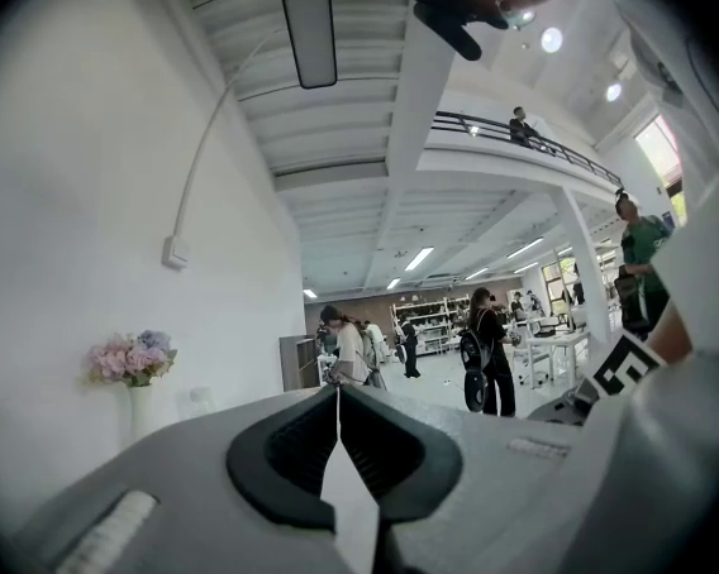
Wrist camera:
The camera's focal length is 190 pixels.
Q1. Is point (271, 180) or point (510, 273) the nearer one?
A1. point (271, 180)

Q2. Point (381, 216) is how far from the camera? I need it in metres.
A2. 2.78

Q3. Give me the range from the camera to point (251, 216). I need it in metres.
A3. 1.14

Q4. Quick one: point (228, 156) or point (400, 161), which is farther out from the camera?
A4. point (400, 161)

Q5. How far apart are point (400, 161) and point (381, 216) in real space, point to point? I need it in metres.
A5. 1.26

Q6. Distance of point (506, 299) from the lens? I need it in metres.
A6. 5.06

